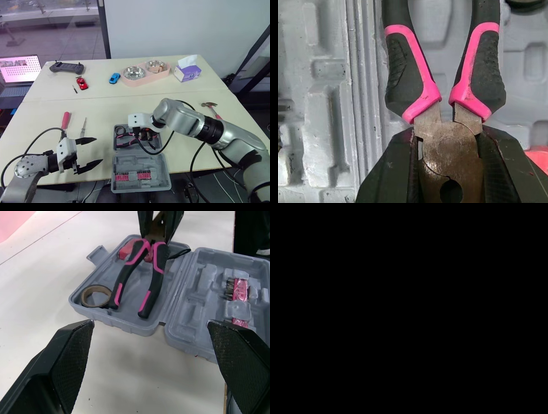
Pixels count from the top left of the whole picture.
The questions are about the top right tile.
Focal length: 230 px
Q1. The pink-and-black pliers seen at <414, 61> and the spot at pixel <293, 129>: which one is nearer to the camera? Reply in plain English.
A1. The pink-and-black pliers seen at <414, 61> are nearer the lens.

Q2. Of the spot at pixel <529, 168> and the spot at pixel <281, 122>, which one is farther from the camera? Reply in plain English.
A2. The spot at pixel <281, 122> is further.

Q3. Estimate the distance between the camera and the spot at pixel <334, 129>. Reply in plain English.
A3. Close to 6.0 in.

